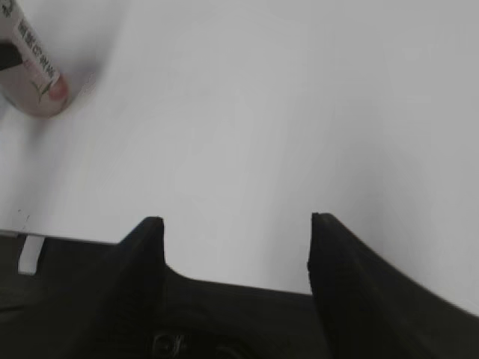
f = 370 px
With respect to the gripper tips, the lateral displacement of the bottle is 20.6 cm left.
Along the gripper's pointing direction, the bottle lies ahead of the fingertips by 29.1 cm.
